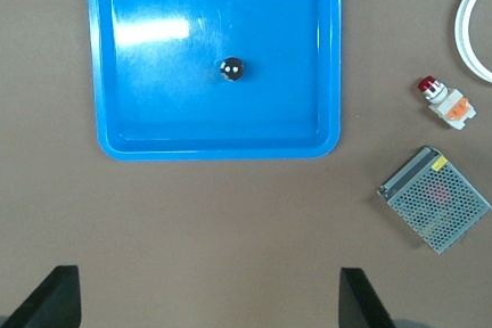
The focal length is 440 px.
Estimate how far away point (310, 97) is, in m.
0.62
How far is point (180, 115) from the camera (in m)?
0.63
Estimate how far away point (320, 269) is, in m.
0.67
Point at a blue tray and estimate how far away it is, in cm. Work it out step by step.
Pixel: (166, 21)
Opposite edges: (92, 61), (339, 57)
Span in pixels = sqrt((339 - 92)**2 + (61 - 57)**2) = 247 px
Physical span ~ 33.4 cm
Depth = focal length * physical span / span in pixels = 440 * 33.4 / 247 = 59.5 cm
